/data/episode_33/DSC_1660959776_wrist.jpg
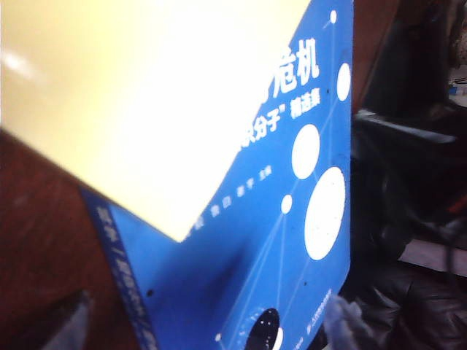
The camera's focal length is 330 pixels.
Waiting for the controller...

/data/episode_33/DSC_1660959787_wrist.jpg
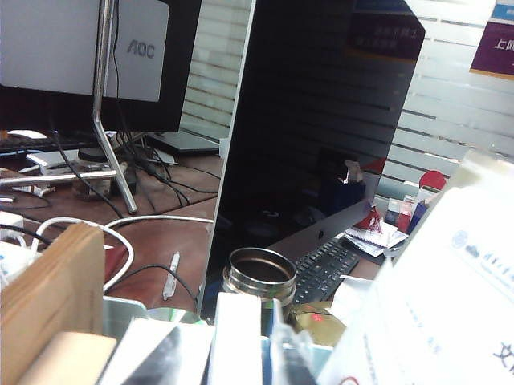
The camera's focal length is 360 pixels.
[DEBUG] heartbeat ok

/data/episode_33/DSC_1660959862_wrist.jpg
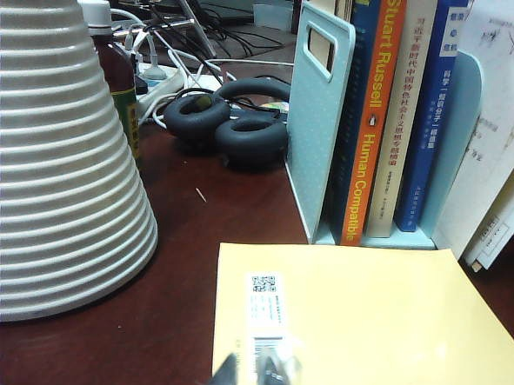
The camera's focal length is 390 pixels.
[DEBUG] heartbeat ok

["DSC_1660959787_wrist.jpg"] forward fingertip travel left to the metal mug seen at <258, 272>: 9.8 in
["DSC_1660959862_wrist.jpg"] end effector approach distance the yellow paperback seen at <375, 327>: 4.8 in
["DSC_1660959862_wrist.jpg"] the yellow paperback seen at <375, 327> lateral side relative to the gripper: right
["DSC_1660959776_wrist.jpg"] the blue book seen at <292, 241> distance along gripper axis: 2.6 in
